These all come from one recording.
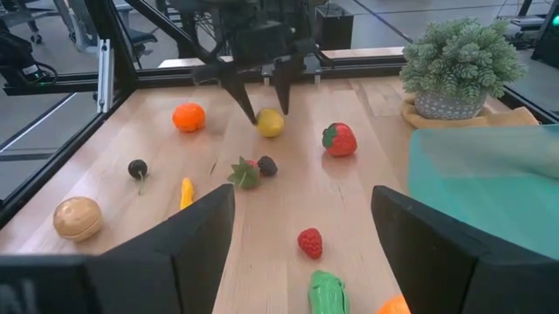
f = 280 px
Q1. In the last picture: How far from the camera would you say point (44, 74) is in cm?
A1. approximately 62.5 cm

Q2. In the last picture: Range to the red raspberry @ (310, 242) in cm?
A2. approximately 26.8 cm

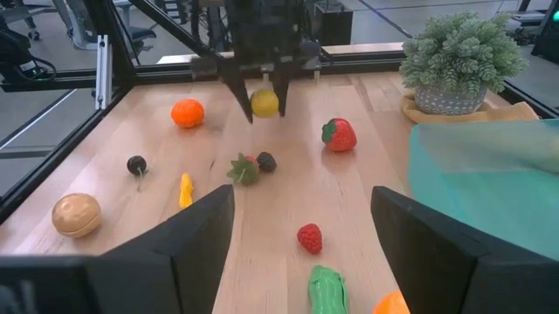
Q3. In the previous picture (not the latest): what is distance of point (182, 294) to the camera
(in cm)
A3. approximately 6.2 cm

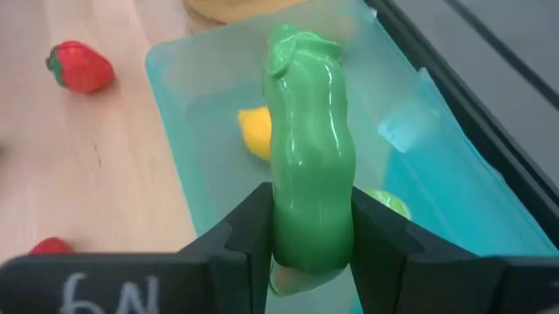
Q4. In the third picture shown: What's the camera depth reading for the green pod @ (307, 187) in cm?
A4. approximately 8.4 cm

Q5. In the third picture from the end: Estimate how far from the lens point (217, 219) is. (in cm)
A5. approximately 8.5 cm

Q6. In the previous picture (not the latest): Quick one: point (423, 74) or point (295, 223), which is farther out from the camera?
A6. point (423, 74)

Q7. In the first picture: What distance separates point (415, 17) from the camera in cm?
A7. approximately 402.0 cm

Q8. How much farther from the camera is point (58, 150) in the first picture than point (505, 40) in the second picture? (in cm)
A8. 7.5 cm

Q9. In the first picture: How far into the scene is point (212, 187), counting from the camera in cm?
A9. approximately 36.0 cm

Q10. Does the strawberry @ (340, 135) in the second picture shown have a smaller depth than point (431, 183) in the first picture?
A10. no

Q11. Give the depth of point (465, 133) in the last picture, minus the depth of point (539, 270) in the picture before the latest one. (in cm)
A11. 21.9 cm

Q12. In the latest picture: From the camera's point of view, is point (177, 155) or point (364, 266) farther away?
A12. point (177, 155)

